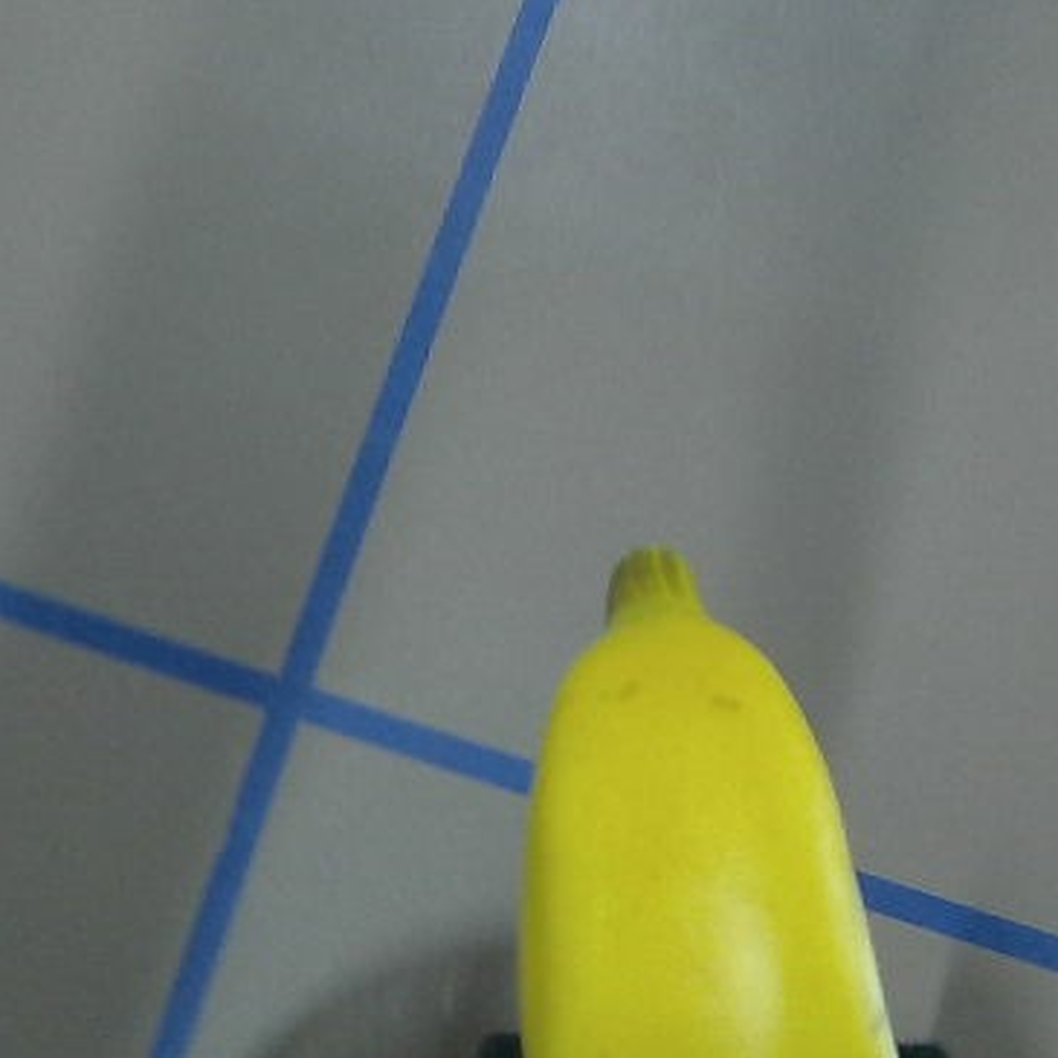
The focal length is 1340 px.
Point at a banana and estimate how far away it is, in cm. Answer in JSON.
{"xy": [697, 952], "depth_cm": 12.5}
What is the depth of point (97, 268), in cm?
43.4
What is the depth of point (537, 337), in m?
0.44
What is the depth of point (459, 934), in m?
0.41
